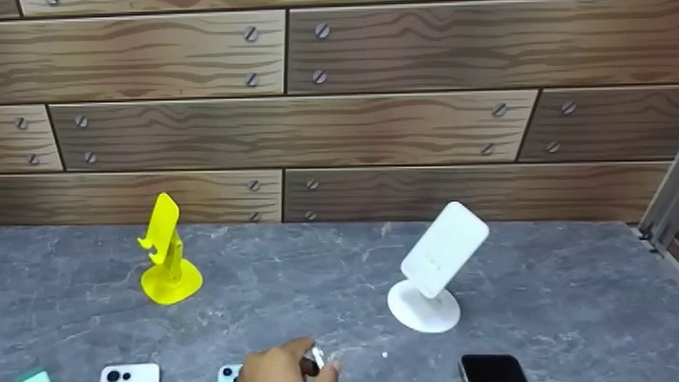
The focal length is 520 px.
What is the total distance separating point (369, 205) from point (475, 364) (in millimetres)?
291

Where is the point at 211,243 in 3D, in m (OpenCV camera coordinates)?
(-0.204, 0.085, 0.822)

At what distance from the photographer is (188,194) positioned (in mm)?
839

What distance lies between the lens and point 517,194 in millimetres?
926

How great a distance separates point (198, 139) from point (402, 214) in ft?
1.18

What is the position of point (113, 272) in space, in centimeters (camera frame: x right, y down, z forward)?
(-34.6, 12.8, 75.4)

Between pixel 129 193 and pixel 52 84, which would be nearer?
pixel 52 84

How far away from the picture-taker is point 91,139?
74.1 centimetres

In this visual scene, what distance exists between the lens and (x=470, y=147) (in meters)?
0.85

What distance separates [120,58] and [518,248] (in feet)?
2.17

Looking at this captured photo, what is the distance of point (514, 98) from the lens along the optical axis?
2.650 feet

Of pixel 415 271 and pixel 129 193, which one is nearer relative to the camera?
pixel 415 271

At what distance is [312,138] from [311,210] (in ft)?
0.47

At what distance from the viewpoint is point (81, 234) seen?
81.1 centimetres

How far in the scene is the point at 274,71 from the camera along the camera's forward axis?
28.42 inches

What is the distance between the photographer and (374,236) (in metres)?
0.87

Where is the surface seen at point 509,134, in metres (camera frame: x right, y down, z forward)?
(0.243, -0.084, 0.844)

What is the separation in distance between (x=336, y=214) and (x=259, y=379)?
42.8 cm

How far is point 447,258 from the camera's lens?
27.80 inches

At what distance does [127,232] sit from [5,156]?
23.1cm
